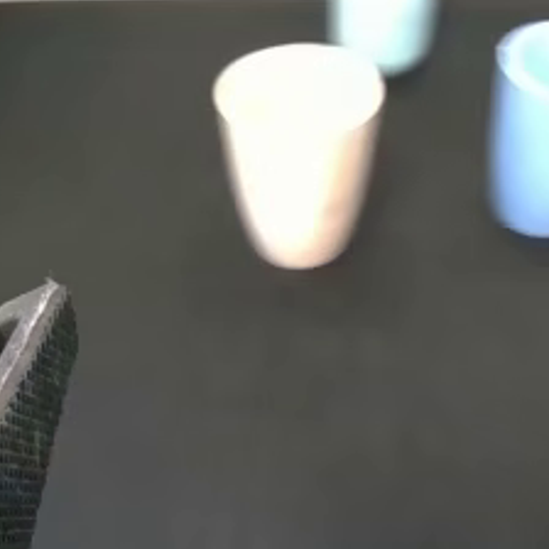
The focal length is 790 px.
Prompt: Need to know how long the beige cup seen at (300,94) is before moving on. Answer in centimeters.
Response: About 11.7 cm, I think.

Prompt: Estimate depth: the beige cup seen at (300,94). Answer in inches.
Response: The depth is 17.0 in.

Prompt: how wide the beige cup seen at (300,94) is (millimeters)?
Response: It's about 75 mm across.

